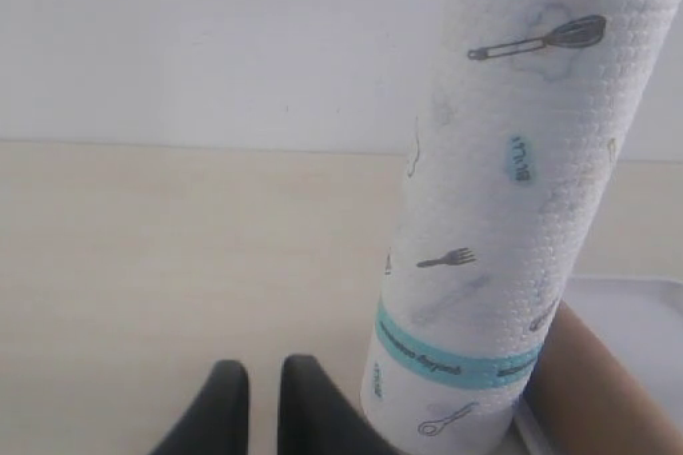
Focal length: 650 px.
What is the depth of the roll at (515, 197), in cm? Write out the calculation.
True size ≈ 7.8 cm
Endpoints: (410, 155), (588, 227)
Size in the image = sqrt((588 - 410)^2 + (227 - 155)^2) = 192 px
Depth = focal length * true size / size in the image = 650 * 7.8 / 192 = 26.4 cm
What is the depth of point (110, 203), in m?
0.563
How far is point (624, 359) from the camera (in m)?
0.424
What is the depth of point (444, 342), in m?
0.302
